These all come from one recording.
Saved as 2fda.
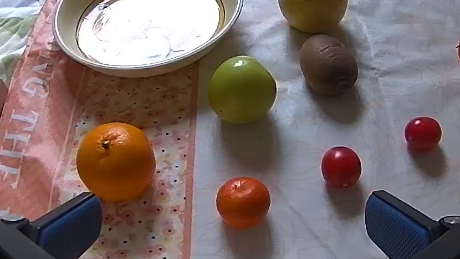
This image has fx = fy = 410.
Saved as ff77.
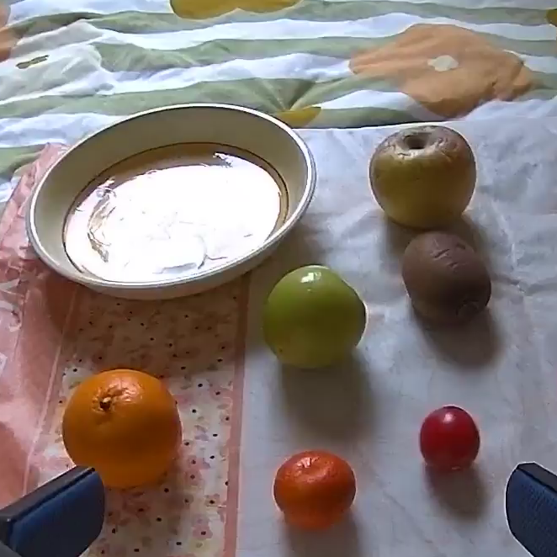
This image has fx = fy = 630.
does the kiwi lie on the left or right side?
right
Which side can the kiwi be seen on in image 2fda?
right
